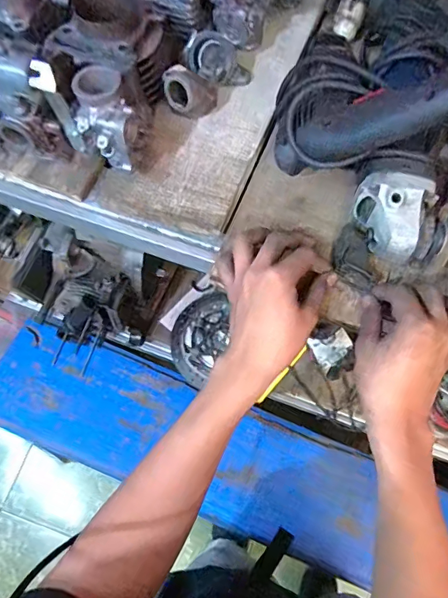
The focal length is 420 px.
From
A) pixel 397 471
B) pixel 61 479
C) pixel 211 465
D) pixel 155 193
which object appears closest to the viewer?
pixel 397 471

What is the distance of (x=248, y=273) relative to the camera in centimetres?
39.6

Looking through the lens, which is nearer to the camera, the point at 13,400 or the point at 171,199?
the point at 171,199

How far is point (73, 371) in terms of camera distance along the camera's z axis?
101.1 centimetres

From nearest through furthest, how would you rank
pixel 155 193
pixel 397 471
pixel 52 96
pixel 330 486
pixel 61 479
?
pixel 397 471 < pixel 52 96 < pixel 155 193 < pixel 330 486 < pixel 61 479

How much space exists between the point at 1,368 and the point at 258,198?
0.838 meters

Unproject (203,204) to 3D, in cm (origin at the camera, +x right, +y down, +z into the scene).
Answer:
(-2.1, -10.0, 47.2)

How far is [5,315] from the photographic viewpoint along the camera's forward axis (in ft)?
4.534

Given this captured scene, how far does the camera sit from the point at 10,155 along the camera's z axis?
20.15 inches

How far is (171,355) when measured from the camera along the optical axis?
1020 millimetres

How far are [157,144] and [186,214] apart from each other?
0.106 metres

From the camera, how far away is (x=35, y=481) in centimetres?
140.2

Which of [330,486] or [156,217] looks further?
[330,486]

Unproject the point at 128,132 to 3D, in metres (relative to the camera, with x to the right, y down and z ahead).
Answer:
(-0.090, -0.159, 0.435)

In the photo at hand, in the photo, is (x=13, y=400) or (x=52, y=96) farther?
(x=13, y=400)

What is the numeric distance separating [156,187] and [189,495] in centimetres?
32.4

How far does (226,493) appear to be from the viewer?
0.915 metres

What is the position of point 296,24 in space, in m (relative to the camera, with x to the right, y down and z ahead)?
(0.098, -0.357, 0.588)

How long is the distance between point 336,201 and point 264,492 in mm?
691

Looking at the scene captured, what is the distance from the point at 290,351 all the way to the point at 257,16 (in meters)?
0.400

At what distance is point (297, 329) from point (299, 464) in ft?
2.114

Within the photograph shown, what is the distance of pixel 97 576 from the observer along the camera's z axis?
33.5 cm

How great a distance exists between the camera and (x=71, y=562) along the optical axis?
345mm
